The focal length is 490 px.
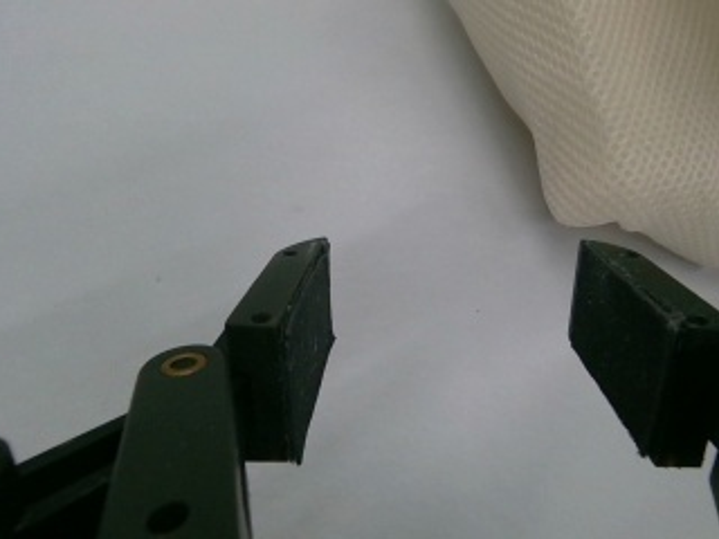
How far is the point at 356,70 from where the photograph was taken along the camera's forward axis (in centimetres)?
22.8

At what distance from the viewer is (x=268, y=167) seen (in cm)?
20.3

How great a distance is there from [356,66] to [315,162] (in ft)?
0.191

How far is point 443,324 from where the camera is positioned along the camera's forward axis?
0.187 metres

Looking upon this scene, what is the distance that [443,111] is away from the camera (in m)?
0.226

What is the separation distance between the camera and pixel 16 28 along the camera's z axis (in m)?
0.213

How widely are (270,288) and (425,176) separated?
139 mm

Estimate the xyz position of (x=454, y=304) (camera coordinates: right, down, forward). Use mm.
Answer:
(38, 14, 190)

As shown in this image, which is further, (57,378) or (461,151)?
(461,151)

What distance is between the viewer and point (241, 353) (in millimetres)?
77

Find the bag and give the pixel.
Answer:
(704, 124)

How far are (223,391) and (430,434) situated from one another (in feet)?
0.389

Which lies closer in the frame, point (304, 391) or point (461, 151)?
point (304, 391)

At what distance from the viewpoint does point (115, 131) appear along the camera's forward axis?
20.1 cm

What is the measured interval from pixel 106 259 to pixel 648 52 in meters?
0.226

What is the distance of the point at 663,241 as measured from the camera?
207mm

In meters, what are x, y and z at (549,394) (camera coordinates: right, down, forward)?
(0.073, 0.048, 0.181)
